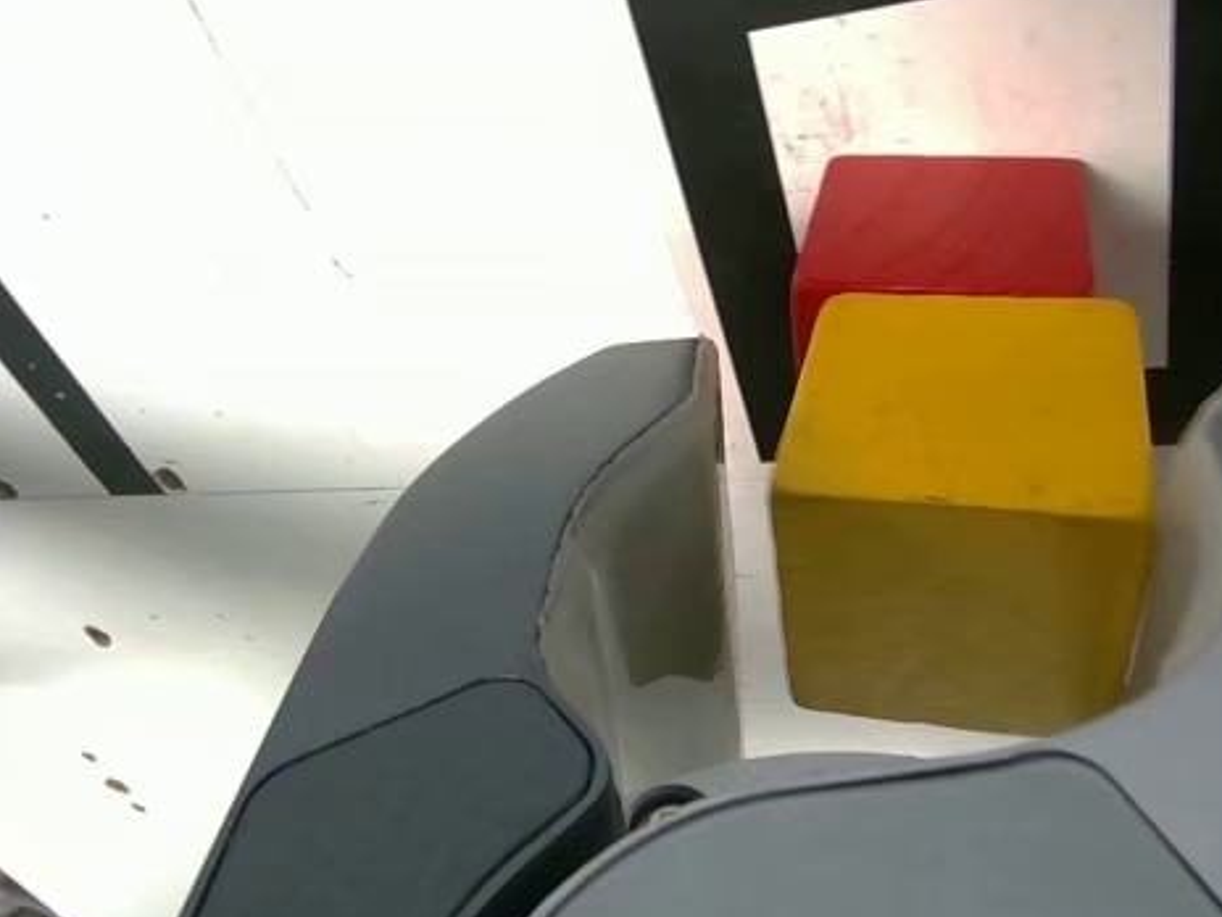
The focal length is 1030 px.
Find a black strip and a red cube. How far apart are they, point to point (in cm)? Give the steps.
Black strip: pixel (90, 444), depth ≈ 27.0 cm
Red cube: pixel (904, 225), depth ≈ 15.2 cm
Gap across the image ≈ 19.5 cm
Depth gap = 27.0 - 15.2 = 11.8 cm
Total distance = √(gap across the image² + depth gap²) = √(19.5² + 11.8²) = 22.8 cm
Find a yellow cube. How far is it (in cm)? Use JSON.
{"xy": [962, 483], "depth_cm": 10.6}
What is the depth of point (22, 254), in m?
0.230
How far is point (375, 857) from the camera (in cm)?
6.6
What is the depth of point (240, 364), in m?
0.237
